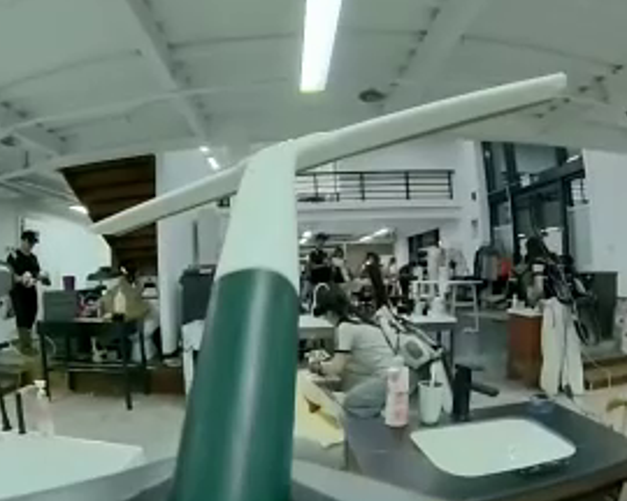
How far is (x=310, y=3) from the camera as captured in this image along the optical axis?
159.6 centimetres

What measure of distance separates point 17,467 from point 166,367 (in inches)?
98.32

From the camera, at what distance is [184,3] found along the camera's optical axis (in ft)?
5.939

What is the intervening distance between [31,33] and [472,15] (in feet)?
9.013

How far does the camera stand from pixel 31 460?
903mm

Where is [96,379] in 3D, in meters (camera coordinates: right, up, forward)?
(-2.332, -1.420, 3.176)

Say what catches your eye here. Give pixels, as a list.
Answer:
- green handle [231, 372]

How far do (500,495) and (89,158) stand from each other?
13.974ft

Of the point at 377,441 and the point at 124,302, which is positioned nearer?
the point at 377,441

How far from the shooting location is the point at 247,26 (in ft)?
7.060

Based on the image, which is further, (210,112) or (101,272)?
(101,272)

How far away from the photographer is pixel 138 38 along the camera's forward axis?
1.776 m

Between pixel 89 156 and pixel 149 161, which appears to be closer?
pixel 89 156

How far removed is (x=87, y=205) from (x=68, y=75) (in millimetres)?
2393

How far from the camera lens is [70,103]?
2618 millimetres

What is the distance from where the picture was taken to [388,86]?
3.199 metres

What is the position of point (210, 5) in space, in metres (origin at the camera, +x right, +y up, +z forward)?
(-0.565, 1.538, 1.887)

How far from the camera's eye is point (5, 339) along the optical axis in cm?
363.1
